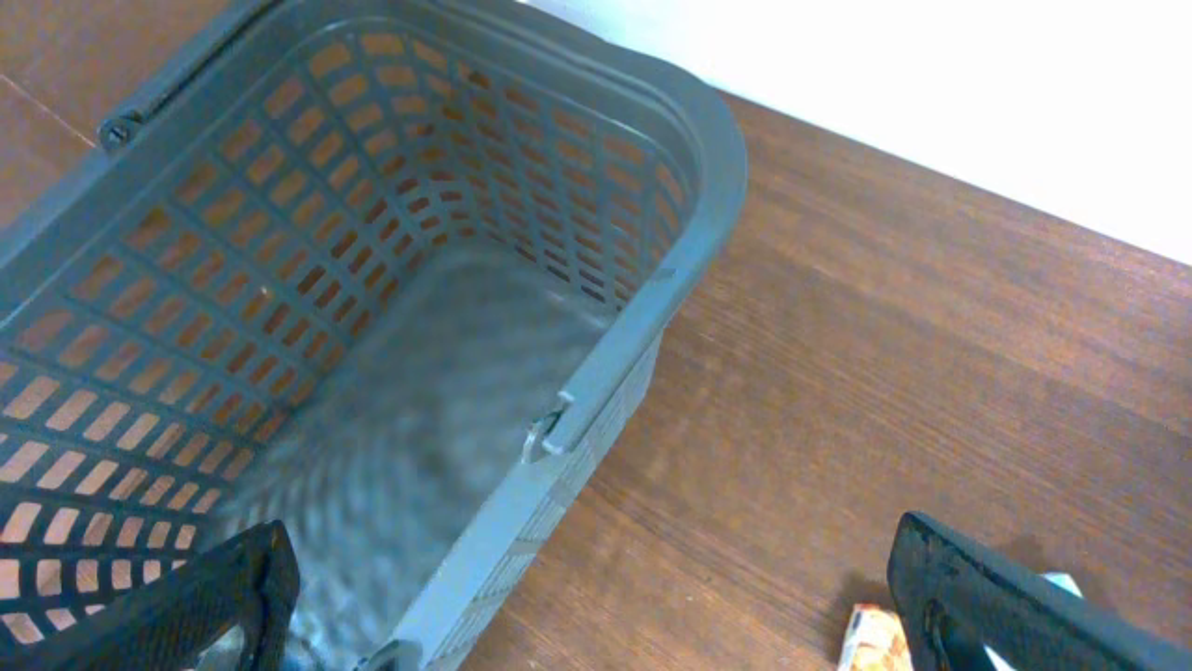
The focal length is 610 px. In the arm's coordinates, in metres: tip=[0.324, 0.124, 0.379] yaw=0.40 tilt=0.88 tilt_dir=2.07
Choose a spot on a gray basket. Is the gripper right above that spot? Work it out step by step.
Gray basket: at (345, 287)
Where the gripper would land: (654, 595)
Error right in the image ≈ -0.235 m
Error up in the image ≈ 0.221 m
Image right, in the arm's axes = (cos(yaw), sin(yaw)) = (cos(0.40), sin(0.40)) = (0.921, 0.389)
Image up, in the arm's axes = (-sin(yaw), cos(yaw)) = (-0.389, 0.921)
Move = error right × image right + error up × image up = -0.235 × (0.921, 0.389) + 0.221 × (-0.389, 0.921) = (-0.302, 0.112) m
Goal = tip + move = (0.324, 0.124) + (-0.302, 0.112) = (0.022, 0.236) m
Distance to move = √((-0.302)² + 0.112²) = 0.322 m
Lined up (within 0.02 m)? 0.322 ≥ 0.02, so no
